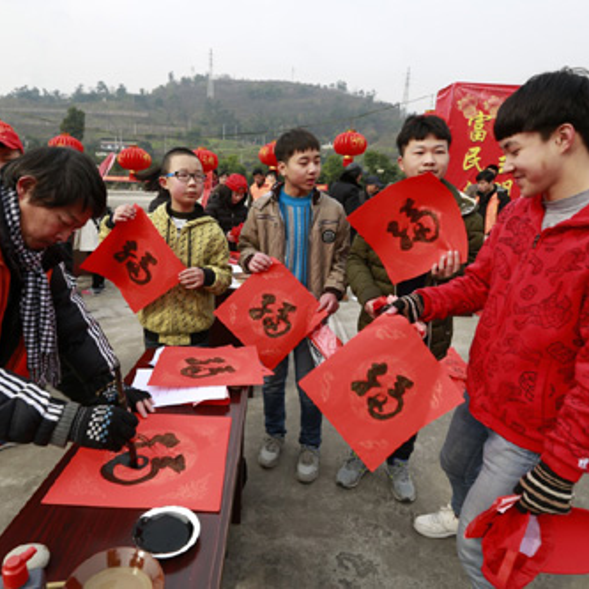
Which one's further back, the red paper square at (165, 455) or the black gloves at (103, 427)?
[1] the black gloves [2] the red paper square
=> [2] the red paper square
Order the red baseball cap at (535, 543) and the scarf by distance to the camera: which is closest?
[1] the scarf [2] the red baseball cap
=> [2] the red baseball cap
Grasp planning: width of the black gloves at (103, 427)?
[1] 9cm [2] 16cm [3] 30cm [4] 55cm
=> [1] 9cm
What distance separates the boy holding red paper at (554, 306) from the camera?
[1] 113cm [2] 54cm [3] 238cm [4] 499cm
=> [1] 113cm
